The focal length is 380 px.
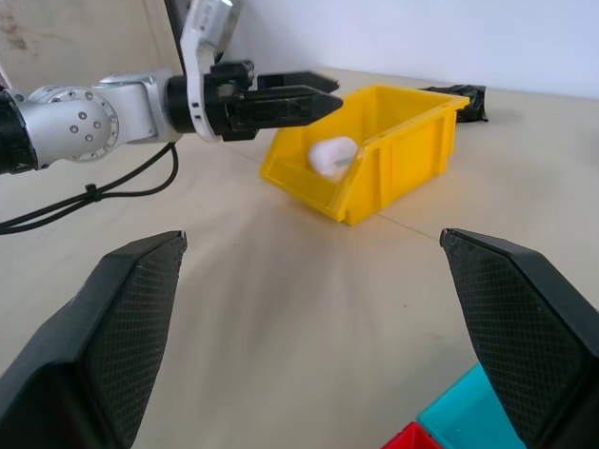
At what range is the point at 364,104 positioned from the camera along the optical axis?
17.59 inches

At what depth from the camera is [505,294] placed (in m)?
0.07

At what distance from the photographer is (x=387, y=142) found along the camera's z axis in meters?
0.33

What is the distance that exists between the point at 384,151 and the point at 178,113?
18.0 centimetres

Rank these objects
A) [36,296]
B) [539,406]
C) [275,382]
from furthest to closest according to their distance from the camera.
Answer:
[36,296], [275,382], [539,406]

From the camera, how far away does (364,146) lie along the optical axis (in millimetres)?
327

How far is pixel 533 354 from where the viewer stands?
0.215 feet

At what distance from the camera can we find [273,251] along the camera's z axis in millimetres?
353

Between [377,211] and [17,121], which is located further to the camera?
[377,211]

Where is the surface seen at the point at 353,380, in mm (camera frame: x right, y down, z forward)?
(34, 98, 235)

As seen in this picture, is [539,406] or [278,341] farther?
[278,341]

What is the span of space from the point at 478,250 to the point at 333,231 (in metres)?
0.28

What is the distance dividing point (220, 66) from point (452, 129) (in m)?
0.25

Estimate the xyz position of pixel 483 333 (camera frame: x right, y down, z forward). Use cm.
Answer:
(4.0, 2.4, 8.2)

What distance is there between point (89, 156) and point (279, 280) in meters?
0.18

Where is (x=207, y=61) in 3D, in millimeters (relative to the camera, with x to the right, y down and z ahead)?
(-71, -125, 285)

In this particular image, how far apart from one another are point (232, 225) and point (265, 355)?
174 millimetres

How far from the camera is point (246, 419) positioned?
223 mm

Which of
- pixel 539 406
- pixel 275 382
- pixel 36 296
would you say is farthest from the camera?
pixel 36 296

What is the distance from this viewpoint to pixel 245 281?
0.32 m

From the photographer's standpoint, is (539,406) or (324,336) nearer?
(539,406)

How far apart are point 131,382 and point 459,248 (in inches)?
3.10

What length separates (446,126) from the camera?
0.38 m
